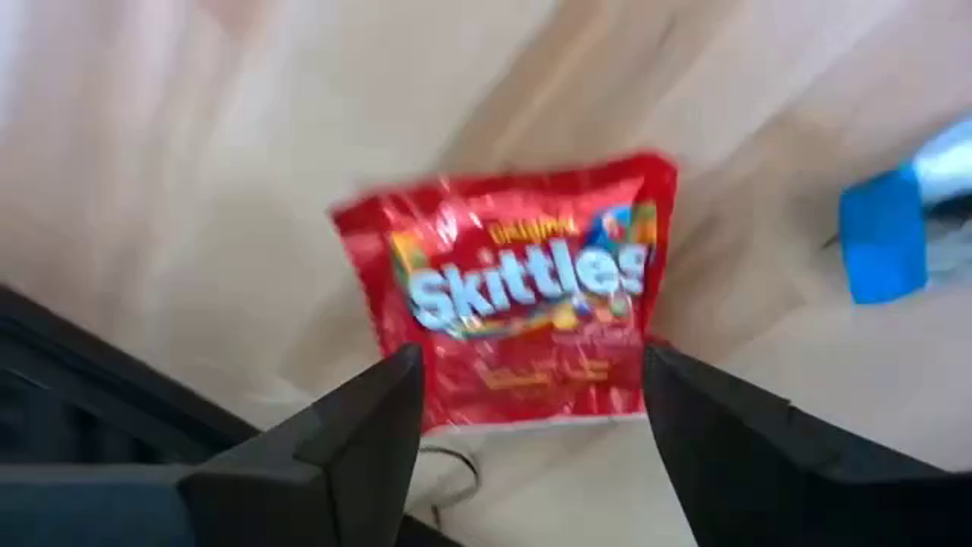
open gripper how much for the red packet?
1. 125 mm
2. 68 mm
2
